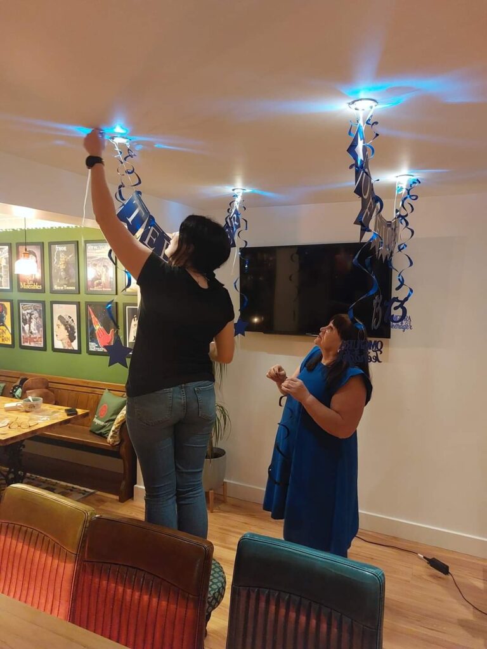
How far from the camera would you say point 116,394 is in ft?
13.1

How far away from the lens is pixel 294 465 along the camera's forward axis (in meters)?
1.76

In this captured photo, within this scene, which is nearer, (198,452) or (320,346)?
(198,452)

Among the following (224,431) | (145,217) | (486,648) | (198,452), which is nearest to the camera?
(198,452)

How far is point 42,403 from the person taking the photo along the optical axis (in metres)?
3.89

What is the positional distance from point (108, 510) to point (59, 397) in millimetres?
1402

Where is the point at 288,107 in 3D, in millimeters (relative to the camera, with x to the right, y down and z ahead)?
(145, -706, 1439)

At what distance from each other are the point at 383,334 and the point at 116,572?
2.29 metres

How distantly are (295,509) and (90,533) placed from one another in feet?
2.64

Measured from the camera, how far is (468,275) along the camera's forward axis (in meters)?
2.81

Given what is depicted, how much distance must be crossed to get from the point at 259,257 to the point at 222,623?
90.5 inches

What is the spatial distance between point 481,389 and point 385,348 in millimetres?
641

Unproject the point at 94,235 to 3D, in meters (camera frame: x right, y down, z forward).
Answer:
(-1.38, -0.83, 4.10)

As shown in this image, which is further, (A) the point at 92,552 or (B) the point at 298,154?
(B) the point at 298,154

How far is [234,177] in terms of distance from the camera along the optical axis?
243 cm

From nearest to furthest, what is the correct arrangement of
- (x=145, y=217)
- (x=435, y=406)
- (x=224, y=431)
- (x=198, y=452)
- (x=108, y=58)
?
1. (x=108, y=58)
2. (x=198, y=452)
3. (x=145, y=217)
4. (x=435, y=406)
5. (x=224, y=431)

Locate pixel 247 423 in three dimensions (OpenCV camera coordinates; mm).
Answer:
(33, 789, 3543)

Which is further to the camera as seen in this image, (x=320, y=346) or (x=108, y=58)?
(x=320, y=346)

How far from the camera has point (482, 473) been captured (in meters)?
2.86

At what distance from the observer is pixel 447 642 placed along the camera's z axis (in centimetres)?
214

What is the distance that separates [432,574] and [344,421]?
5.61 feet

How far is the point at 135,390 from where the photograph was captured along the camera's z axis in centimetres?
137

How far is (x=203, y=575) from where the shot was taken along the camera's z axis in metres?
1.14
